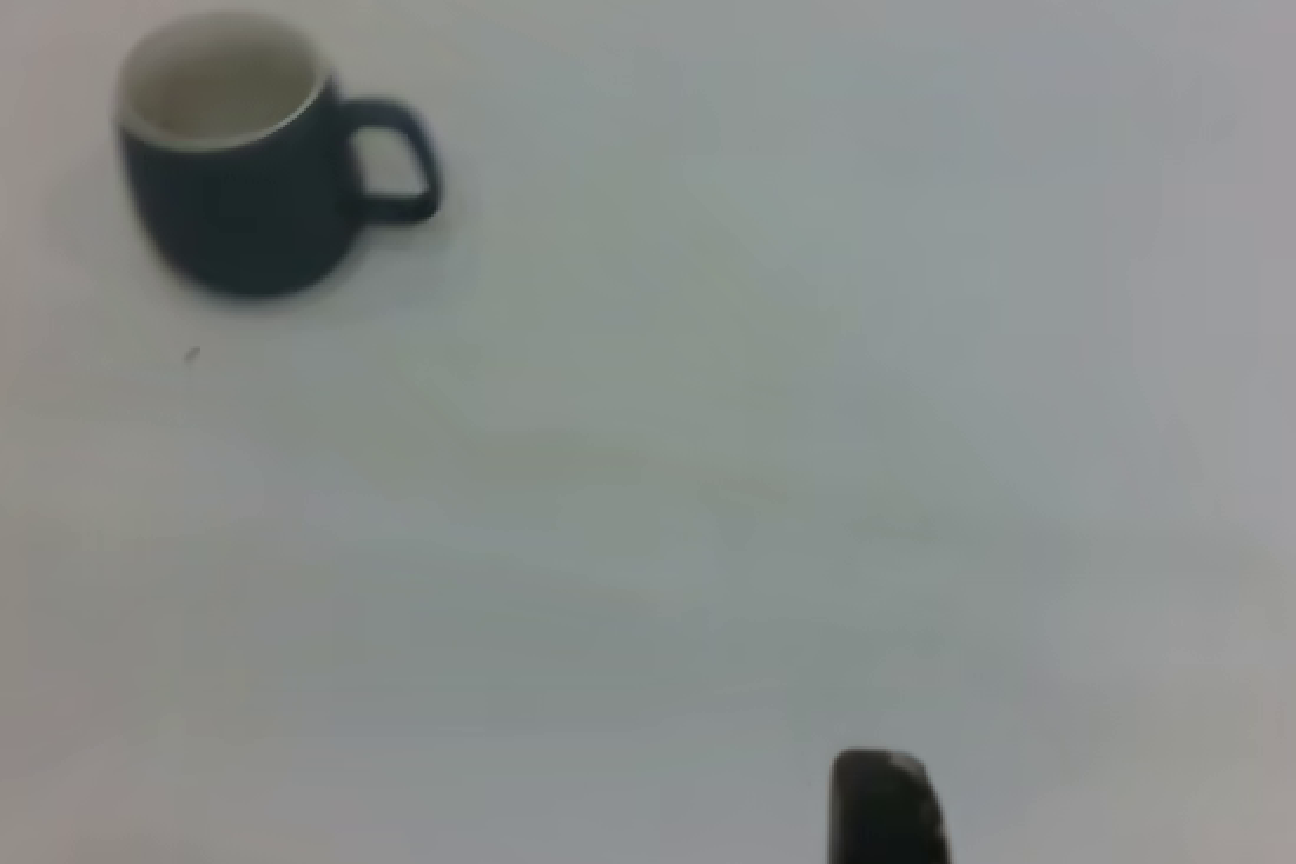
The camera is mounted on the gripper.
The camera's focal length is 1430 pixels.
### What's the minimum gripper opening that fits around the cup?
That'd be about 98 millimeters.

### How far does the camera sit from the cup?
Depth: 574 millimeters.

